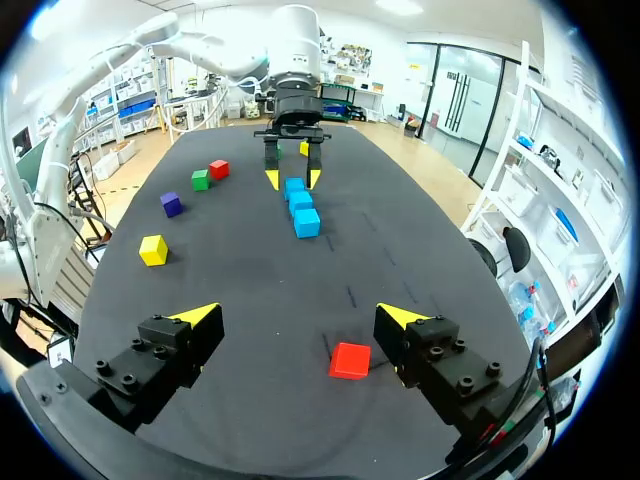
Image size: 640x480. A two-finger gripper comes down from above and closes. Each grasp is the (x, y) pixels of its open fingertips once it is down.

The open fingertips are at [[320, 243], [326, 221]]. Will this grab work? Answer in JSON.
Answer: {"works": false, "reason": "slips"}

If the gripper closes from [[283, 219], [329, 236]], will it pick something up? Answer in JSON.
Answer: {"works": true}

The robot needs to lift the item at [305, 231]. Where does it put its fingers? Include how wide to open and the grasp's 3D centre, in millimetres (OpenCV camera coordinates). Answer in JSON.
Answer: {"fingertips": [[287, 228], [323, 226]], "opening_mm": 54, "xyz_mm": [-2, -8, 311]}

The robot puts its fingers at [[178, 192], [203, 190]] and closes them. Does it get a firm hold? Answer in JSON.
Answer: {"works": false, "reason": "misses"}

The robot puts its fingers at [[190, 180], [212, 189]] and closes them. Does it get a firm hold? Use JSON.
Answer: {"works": true}

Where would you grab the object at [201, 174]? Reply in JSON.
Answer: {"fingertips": [[189, 184], [213, 183]]}

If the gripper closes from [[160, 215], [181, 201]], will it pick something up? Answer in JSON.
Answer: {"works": true}

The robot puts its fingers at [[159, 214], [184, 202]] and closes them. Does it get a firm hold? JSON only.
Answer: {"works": true}

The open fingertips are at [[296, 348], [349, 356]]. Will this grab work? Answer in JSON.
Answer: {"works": false, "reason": "finger_hits_object"}

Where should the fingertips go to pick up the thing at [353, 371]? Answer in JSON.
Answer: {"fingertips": [[320, 360], [371, 366]]}

